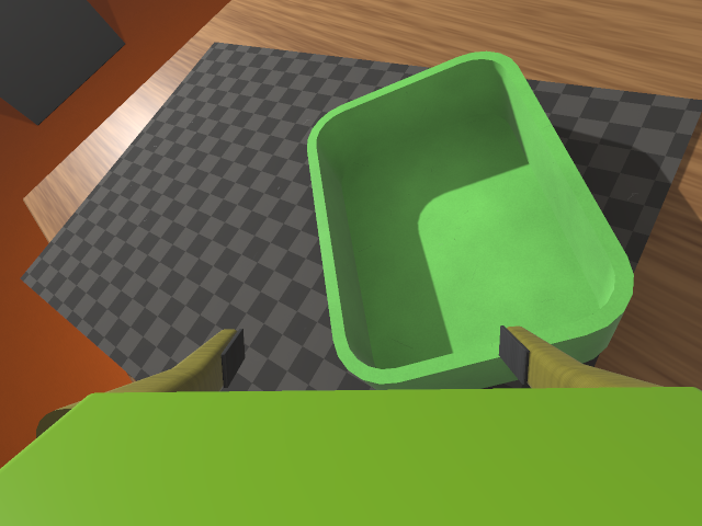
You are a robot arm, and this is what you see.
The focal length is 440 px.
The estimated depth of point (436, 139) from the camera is 0.269 meters.
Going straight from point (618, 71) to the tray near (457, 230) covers 0.134 meters.
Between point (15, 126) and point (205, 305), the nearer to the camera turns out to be point (205, 305).
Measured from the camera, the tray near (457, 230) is 0.235 meters away.
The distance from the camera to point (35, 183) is 1.855 meters.
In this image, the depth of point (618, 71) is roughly 0.251 meters.
